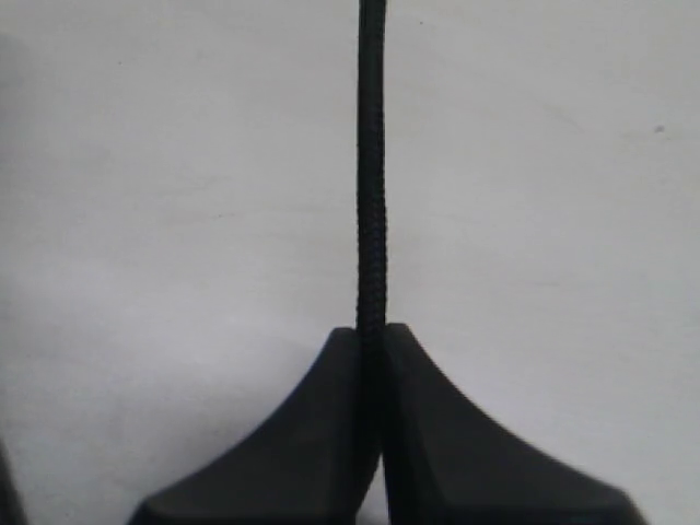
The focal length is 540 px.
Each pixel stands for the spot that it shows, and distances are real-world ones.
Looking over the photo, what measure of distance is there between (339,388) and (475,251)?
0.298 feet

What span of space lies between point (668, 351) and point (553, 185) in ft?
0.205

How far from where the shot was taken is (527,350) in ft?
0.528

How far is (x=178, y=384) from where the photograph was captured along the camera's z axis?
0.470 feet

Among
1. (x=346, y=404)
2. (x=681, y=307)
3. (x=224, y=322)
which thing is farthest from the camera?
(x=681, y=307)

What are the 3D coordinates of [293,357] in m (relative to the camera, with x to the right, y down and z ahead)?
(-0.015, 0.032, 0.150)

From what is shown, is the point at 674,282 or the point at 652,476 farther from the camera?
the point at 674,282

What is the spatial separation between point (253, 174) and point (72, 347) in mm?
70

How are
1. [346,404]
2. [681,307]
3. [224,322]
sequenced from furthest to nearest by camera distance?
[681,307] → [224,322] → [346,404]

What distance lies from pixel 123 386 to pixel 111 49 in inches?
4.30

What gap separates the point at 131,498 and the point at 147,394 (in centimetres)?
2.4

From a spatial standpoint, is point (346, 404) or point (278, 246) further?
point (278, 246)

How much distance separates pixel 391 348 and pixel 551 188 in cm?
10.4

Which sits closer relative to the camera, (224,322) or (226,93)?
(224,322)

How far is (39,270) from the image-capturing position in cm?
14.9

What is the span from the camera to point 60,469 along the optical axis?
0.434 ft

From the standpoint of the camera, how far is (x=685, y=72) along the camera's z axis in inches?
8.23

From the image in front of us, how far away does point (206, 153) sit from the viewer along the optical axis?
170 mm

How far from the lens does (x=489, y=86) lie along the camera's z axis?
0.637ft

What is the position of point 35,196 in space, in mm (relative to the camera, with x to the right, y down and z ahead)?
(-90, -13, 157)

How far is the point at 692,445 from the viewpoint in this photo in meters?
0.158

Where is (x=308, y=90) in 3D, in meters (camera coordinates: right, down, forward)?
(-0.013, -0.051, 0.184)

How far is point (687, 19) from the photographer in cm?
21.9
